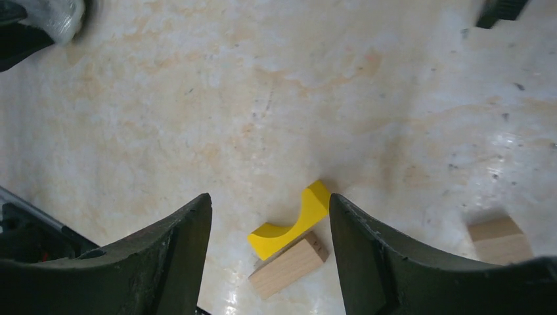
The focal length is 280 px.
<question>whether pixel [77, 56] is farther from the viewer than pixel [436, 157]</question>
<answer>Yes</answer>
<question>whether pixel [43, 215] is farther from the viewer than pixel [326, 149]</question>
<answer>Yes</answer>
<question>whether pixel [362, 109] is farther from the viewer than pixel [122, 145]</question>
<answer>No</answer>
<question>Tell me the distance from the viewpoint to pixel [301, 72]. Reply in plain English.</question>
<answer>220 mm or so.</answer>
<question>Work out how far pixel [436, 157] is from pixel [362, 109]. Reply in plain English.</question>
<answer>I get 59 mm.</answer>
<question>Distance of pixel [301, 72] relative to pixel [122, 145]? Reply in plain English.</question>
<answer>Looks like 231 mm.</answer>
